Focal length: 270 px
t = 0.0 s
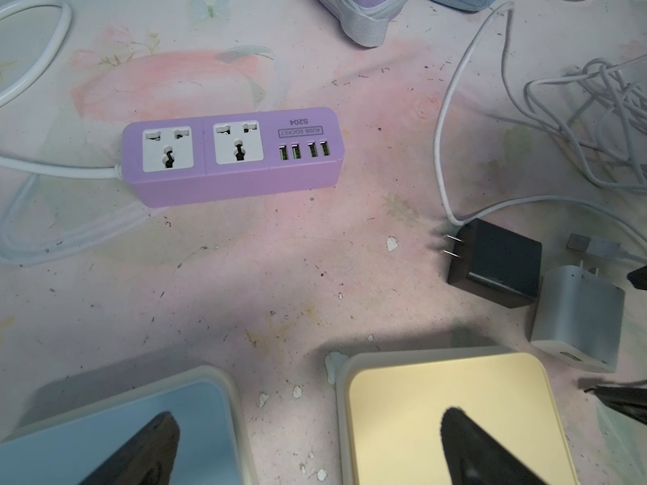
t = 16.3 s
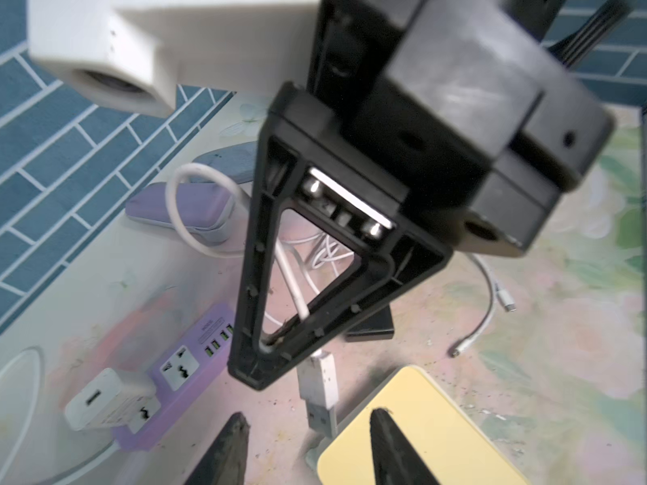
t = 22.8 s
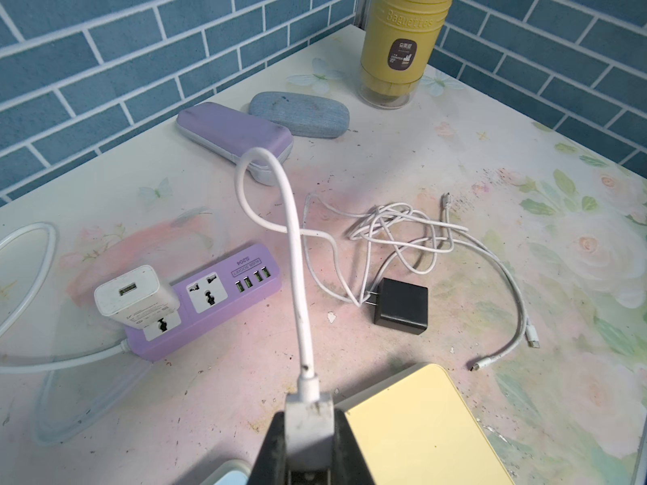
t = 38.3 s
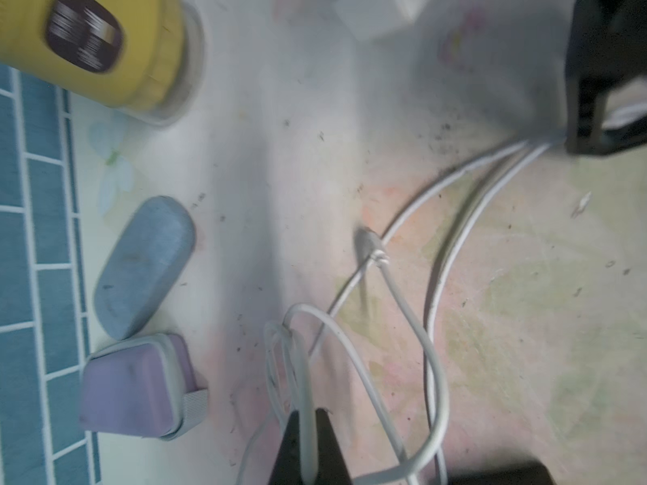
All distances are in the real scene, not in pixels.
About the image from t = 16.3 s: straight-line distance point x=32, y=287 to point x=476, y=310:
599mm.
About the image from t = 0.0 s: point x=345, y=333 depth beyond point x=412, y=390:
38mm.
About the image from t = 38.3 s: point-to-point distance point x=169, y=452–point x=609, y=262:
374mm.
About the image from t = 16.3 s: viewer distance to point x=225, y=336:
290mm.
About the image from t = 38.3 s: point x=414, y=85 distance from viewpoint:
168mm.
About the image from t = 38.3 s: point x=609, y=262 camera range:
133mm.
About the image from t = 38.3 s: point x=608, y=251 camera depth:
133mm.
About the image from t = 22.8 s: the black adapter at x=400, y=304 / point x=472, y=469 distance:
139mm.
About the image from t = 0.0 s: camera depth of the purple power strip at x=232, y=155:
194mm.
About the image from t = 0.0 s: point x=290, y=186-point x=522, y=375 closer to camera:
Point x=522, y=375.
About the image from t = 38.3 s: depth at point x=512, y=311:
146mm.
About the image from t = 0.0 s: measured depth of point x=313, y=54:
276mm.
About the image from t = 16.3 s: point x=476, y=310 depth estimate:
314mm.
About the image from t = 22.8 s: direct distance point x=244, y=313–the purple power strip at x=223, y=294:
36mm.
